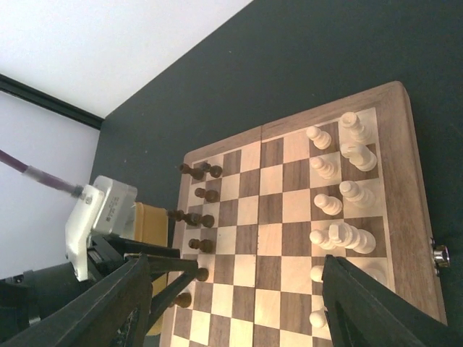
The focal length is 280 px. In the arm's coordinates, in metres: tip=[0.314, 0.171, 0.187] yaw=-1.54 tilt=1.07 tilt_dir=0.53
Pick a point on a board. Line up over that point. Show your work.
Board: pixel (256, 300)
Where the gripper would land: (379, 288)
Offset right in the picture ≈ -0.110 m
Offset up in the picture ≈ -0.008 m
Picture right, in the arm's axes = (cos(yaw), sin(yaw)) = (cos(-1.54), sin(-1.54)) = (0.031, -1.000)
Picture up, in the arm's axes = (-sin(yaw), cos(yaw)) = (1.000, 0.031)
Move = offset right · picture right + offset up · picture up = -0.110 · (0.031, -1.000) + (-0.008) · (1.000, 0.031) = (-0.011, 0.110) m
Target = tip + move = (0.314, 0.171) + (-0.011, 0.110) = (0.303, 0.281) m
Distance to move = √((-0.011)² + 0.110²) = 0.111 m
Lined up before moving (within 0.02 m)? 0.111 ≥ 0.02, so no
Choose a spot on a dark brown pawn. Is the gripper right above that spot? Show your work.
Dark brown pawn: pixel (197, 173)
Where the gripper would land: (379, 288)
Offset right in the picture ≈ -0.192 m
Offset up in the picture ≈ 0.145 m
Picture right, in the arm's axes = (cos(yaw), sin(yaw)) = (cos(-1.54), sin(-1.54)) = (0.031, -1.000)
Picture up, in the arm's axes = (-sin(yaw), cos(yaw)) = (1.000, 0.031)
Move = offset right · picture right + offset up · picture up = -0.192 · (0.031, -1.000) + 0.145 · (1.000, 0.031) = (0.139, 0.196) m
Target = tip + move = (0.314, 0.171) + (0.139, 0.196) = (0.453, 0.367) m
Distance to move = √(0.139² + 0.196²) = 0.240 m
Lined up (within 0.02 m)? 0.240 ≥ 0.02, so no
